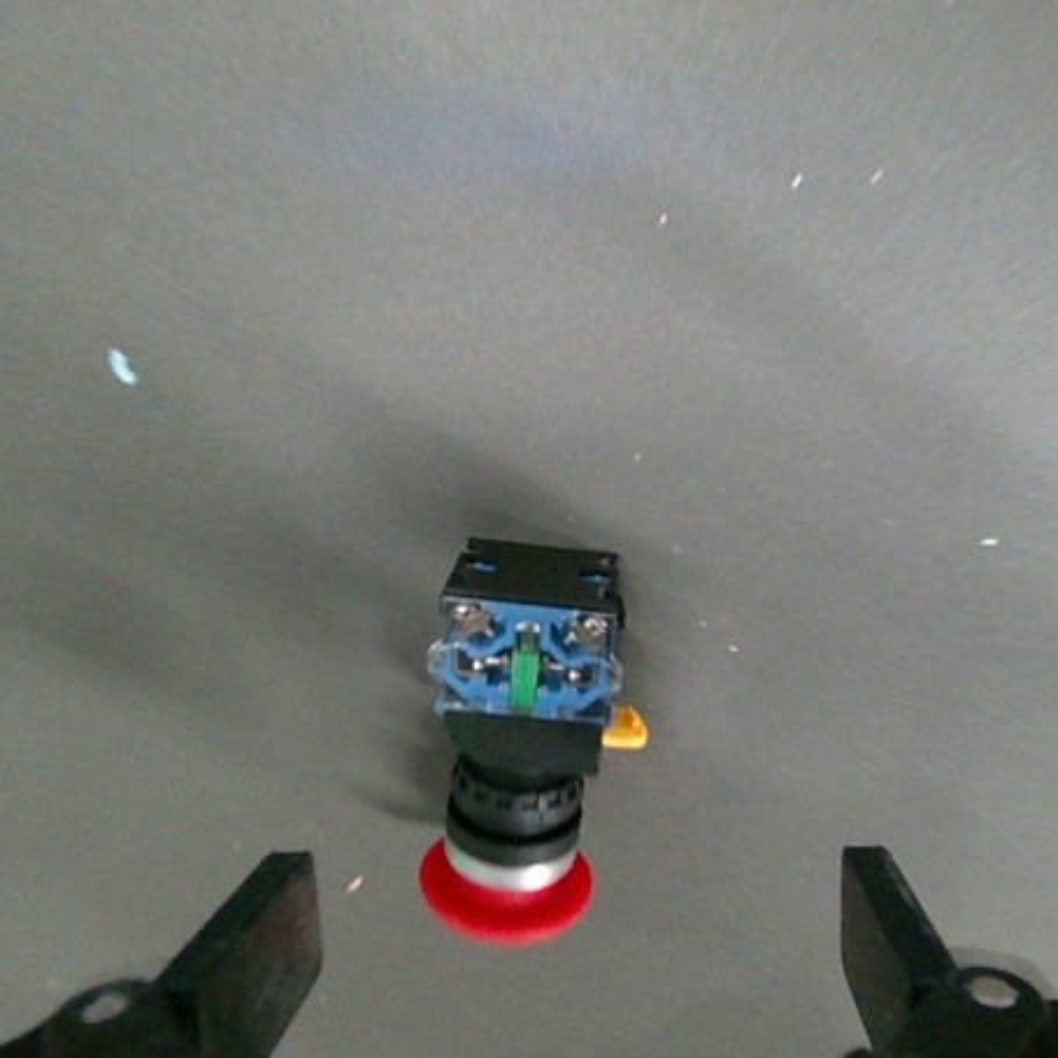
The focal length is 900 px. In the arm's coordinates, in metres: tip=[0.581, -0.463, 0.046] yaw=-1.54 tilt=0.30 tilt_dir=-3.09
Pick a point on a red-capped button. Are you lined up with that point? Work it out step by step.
Red-capped button: pixel (522, 731)
Spot straight below the gripper: (590, 799)
Offset right in the picture ≈ -0.011 m
Offset up in the picture ≈ 0.023 m
Picture right, in the arm's axes = (cos(yaw), sin(yaw)) = (cos(-1.54), sin(-1.54)) = (0.031, -1.000)
Picture up, in the arm's axes = (-sin(yaw), cos(yaw)) = (1.000, 0.031)
Move = offset right × picture right + offset up × picture up = -0.011 × (0.031, -1.000) + 0.023 × (1.000, 0.031) = (0.023, 0.012) m
Target = tip + move = (0.581, -0.463) + (0.023, 0.012) = (0.604, -0.451) m
Length of the move = √(0.023² + 0.012²) = 0.026 m
Lined up (within 0.02 m)? 0.026 ≥ 0.02, so no
